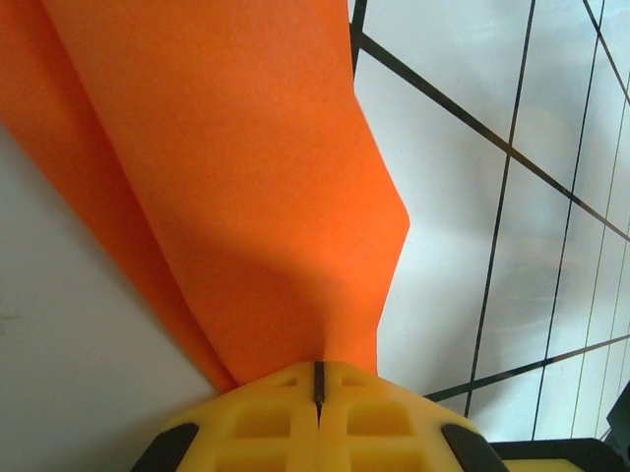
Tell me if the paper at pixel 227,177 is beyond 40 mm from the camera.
yes

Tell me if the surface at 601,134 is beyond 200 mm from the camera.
yes

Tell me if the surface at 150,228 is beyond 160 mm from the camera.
no

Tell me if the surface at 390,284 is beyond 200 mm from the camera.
no

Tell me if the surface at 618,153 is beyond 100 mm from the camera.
yes

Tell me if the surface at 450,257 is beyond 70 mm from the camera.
yes

